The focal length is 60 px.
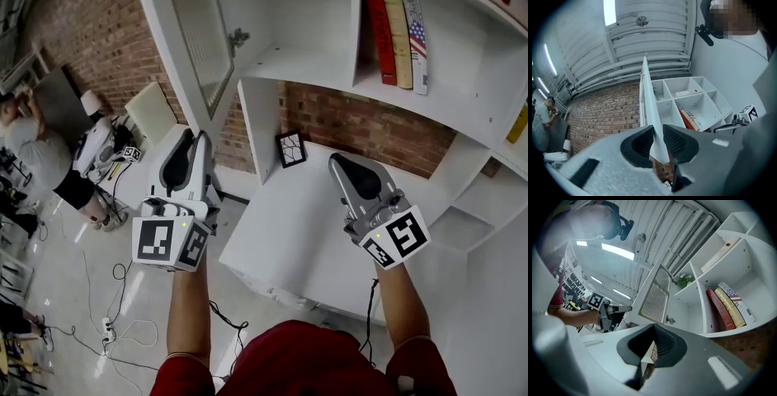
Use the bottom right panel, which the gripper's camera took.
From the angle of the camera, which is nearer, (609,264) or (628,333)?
(628,333)

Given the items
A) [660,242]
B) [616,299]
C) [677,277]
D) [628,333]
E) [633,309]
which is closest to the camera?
[628,333]

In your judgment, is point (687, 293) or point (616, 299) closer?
point (687, 293)

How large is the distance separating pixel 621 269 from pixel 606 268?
1.096 m

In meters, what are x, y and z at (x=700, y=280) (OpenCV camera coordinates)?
(0.291, -0.100, 0.308)

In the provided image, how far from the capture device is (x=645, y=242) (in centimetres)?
117.2

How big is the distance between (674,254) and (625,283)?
107.68 inches

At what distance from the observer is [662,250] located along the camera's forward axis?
1.258 metres

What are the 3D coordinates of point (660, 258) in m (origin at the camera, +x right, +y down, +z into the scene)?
(0.169, -1.063, 1.450)

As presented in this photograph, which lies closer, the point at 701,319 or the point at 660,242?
the point at 701,319

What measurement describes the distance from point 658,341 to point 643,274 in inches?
88.71

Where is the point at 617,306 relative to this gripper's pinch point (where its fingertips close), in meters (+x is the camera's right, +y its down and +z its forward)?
(-0.151, -0.009, 0.113)

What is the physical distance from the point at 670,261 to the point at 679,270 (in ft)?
1.001

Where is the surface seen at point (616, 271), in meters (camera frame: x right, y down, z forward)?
(-1.779, -1.135, 2.279)

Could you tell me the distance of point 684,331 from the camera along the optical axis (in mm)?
71

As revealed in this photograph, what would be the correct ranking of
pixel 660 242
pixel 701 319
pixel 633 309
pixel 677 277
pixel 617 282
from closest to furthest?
1. pixel 633 309
2. pixel 701 319
3. pixel 677 277
4. pixel 660 242
5. pixel 617 282

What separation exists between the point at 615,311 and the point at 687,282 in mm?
675

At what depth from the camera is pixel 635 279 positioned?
2.425 metres

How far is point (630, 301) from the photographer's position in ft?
13.555

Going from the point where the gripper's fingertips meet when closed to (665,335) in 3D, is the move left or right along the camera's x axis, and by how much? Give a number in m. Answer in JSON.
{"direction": "right", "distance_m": 0.022}

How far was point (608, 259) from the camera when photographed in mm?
1778

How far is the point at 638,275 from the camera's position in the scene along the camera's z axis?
222.8cm

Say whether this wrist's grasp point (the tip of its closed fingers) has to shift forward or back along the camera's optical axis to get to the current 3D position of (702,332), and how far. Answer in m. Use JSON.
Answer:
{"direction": "forward", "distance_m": 0.209}

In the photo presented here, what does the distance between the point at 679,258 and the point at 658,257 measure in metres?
0.707

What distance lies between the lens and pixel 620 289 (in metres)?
3.212

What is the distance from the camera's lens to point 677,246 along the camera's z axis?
81.9cm

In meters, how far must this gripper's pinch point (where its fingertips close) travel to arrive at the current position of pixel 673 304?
0.431
